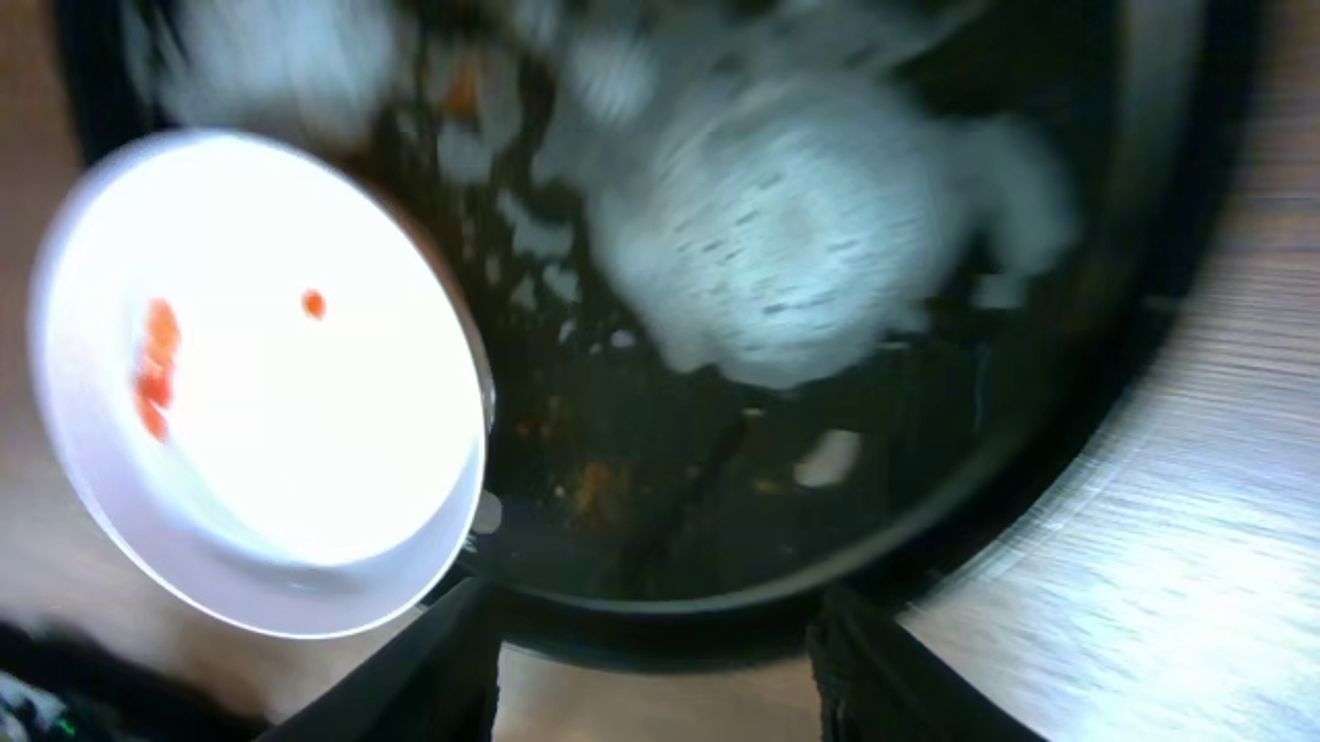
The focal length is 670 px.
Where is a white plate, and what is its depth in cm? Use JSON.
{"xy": [291, 514], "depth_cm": 28.5}
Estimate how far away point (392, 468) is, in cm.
26.2
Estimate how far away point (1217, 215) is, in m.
0.153
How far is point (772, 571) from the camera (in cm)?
22.8
